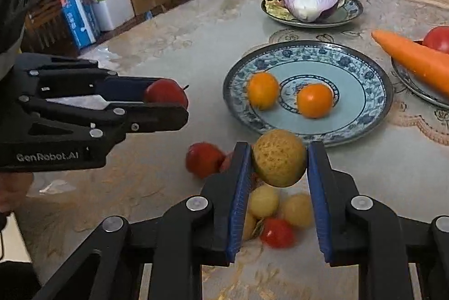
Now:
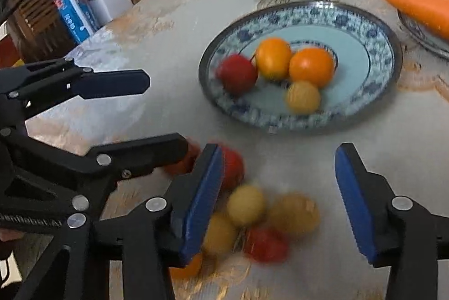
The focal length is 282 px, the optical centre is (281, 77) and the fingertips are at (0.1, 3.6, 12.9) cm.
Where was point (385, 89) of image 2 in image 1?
[376, 122]
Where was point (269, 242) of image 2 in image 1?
[280, 232]
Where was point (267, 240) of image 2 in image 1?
[279, 230]
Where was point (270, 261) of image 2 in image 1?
[280, 247]
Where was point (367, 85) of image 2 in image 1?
[361, 116]
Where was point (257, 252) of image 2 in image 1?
[270, 239]
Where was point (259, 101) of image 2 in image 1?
[273, 120]
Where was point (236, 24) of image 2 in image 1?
[254, 53]
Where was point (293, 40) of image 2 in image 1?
[303, 74]
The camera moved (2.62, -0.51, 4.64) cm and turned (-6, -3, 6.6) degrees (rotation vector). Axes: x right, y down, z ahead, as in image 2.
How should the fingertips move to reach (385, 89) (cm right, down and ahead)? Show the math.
In image 1: (376, 122)
Lens distortion: too large to triangulate
Depth ≈ 19.1 cm
Right of the camera ≈ 7.4 cm
Down from the camera ≈ 0.9 cm
From the fingertips = (right, down, depth) - fingertips = (7.4, 0.9, 19.1) - (0.1, 3.6, 12.9) = (7.3, -2.7, 6.2) cm
Between the fingers? no
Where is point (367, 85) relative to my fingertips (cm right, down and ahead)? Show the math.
In image 1: (361, 116)
Lens distortion: too large to triangulate
Depth ≈ 21.2 cm
Right of the camera ≈ 6.7 cm
Down from the camera ≈ 0.6 cm
From the fingertips = (right, down, depth) - fingertips = (6.7, 0.6, 21.2) - (0.1, 3.6, 12.9) = (6.6, -3.0, 8.3) cm
Between the fingers? no
